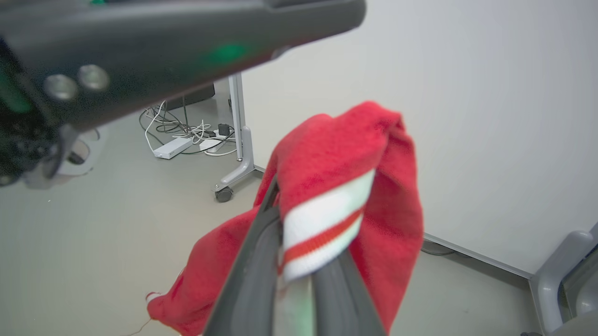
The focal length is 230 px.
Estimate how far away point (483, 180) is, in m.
0.518
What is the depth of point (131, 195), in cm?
90.2
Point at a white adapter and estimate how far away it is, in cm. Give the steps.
Position in the image: (179, 143)
Edges: (157, 157), (191, 138)
Size in pixels = √((191 - 157)² + (157 - 138)²) = 39 px
Actual size ≈ 20.9 cm
Distance = focal length × actual size / size in pixels = 230 × 20.9 / 39 = 123.3 cm
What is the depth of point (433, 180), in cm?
58.2
